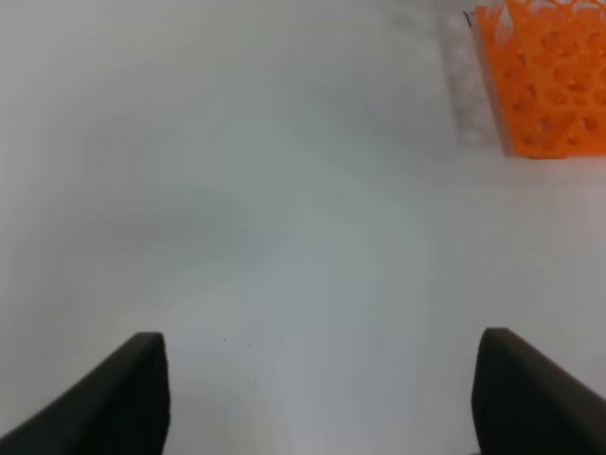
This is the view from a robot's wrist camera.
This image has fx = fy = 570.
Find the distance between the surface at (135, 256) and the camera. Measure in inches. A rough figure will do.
15 inches.
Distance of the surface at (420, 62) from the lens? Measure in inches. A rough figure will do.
20 inches.
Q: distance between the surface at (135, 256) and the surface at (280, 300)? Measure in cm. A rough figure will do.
10 centimetres.
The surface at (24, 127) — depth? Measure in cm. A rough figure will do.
43 centimetres.
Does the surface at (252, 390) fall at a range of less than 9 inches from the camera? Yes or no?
No.
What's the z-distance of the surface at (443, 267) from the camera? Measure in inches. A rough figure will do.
15 inches.
